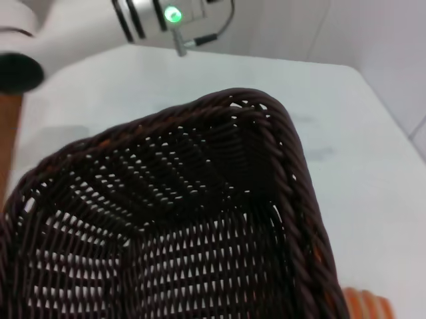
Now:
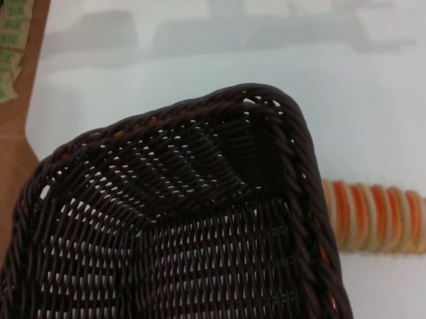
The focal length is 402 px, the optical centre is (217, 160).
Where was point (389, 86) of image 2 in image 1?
[330, 194]
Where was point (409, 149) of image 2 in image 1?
[355, 250]
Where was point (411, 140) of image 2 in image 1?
[355, 242]
